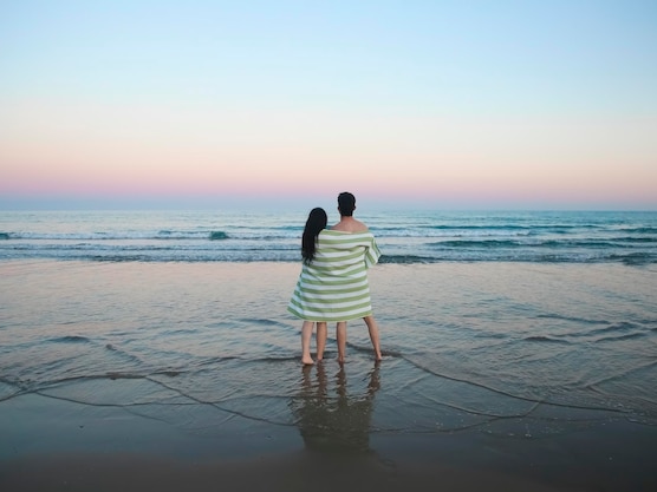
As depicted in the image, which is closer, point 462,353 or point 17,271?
point 462,353

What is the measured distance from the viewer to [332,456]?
9.98 feet

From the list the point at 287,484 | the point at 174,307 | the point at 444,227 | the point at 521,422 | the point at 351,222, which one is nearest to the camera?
the point at 287,484

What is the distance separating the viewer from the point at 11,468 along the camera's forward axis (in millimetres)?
2896

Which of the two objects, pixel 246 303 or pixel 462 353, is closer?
pixel 462 353

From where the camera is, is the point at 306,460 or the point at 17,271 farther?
the point at 17,271

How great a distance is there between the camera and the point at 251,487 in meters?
2.70

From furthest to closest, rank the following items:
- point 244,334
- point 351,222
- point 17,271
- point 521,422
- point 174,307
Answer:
point 17,271
point 174,307
point 244,334
point 351,222
point 521,422

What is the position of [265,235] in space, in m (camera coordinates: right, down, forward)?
(-4.33, -0.72, 31.61)

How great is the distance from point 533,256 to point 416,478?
16997mm

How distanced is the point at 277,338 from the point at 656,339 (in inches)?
193

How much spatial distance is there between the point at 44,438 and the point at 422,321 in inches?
200

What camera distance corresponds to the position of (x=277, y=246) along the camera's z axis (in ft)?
76.3

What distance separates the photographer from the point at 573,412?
3.69 meters

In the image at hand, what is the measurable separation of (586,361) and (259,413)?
3620 mm

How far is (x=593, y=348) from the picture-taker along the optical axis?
5.51 meters

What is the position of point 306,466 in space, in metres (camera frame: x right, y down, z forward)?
(-0.14, 1.40, 2.92)

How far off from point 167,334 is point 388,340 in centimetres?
299

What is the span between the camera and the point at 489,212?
76798 mm

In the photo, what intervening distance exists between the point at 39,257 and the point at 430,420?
17711 mm

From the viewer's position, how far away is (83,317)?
23.7 ft

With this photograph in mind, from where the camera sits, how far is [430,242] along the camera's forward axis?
88.2 ft

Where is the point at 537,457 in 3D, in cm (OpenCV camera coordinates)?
(135, 137, 298)
